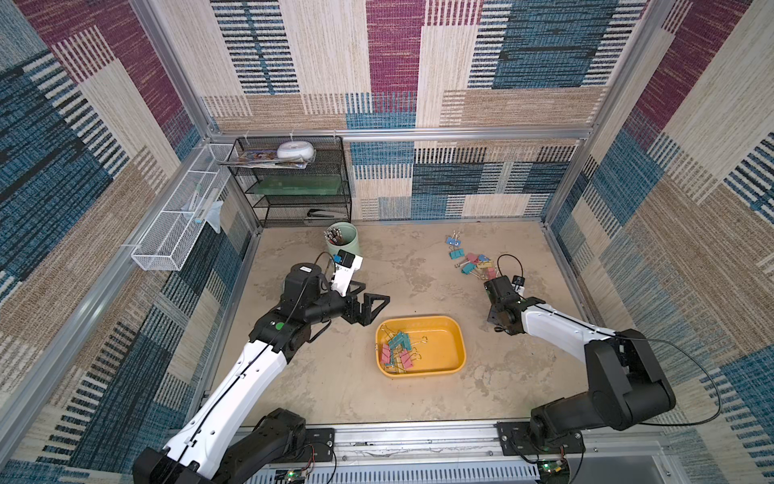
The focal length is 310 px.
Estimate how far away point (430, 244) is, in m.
1.151
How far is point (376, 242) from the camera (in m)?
1.166
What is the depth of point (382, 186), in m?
1.146
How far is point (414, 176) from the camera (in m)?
1.113
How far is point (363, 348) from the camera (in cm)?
90.3
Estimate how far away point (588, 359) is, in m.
0.472
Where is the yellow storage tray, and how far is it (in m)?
(444, 352), 0.891 m
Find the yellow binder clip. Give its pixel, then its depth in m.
(399, 368), 0.847 m
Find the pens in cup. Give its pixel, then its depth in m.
(333, 235), 0.954 m
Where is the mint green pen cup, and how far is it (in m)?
(350, 244), 0.963 m
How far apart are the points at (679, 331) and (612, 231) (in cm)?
32.4
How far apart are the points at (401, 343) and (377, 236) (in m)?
0.451
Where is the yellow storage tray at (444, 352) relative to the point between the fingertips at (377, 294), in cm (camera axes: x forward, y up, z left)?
16.7, -19.3, -18.7
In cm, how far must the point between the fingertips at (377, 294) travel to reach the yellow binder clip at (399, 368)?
25.9
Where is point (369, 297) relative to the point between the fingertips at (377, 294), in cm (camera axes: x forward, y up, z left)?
-10.1, 0.8, 1.0
